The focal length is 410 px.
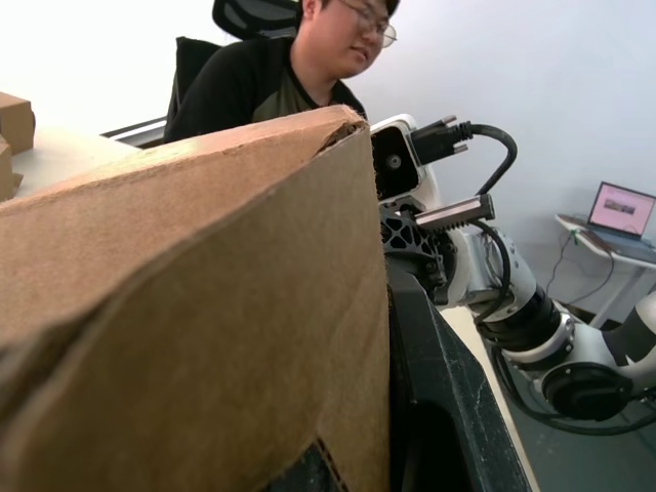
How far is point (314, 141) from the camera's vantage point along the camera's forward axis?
0.060 meters

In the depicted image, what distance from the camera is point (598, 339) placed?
0.335 meters

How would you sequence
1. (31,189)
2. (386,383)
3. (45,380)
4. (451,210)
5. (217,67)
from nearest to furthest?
(45,380)
(386,383)
(451,210)
(31,189)
(217,67)

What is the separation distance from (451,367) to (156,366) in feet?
0.141

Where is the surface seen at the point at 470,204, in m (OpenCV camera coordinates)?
(0.075, -0.022, 0.211)

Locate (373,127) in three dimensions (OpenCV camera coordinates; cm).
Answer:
(2.8, -7.4, 25.1)

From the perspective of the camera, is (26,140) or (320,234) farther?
(26,140)

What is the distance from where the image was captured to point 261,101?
0.879 m

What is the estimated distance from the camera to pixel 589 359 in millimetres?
324

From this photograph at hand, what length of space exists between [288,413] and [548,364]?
34.2 centimetres

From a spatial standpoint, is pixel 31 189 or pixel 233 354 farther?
pixel 31 189

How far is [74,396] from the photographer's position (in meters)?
0.040

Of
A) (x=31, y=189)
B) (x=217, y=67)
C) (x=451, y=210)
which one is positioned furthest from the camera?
(x=217, y=67)

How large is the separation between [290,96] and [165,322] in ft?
3.000

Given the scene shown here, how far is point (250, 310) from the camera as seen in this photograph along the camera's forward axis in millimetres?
51

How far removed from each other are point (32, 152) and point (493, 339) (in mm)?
790

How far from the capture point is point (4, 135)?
0.589 meters

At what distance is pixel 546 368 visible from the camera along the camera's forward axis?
1.092 ft

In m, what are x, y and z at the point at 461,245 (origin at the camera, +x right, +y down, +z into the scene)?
(0.086, 0.000, 0.260)

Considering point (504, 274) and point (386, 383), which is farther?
point (504, 274)

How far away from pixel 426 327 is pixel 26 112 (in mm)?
759

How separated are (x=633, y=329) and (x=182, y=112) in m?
0.849

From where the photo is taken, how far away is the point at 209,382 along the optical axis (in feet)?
0.153
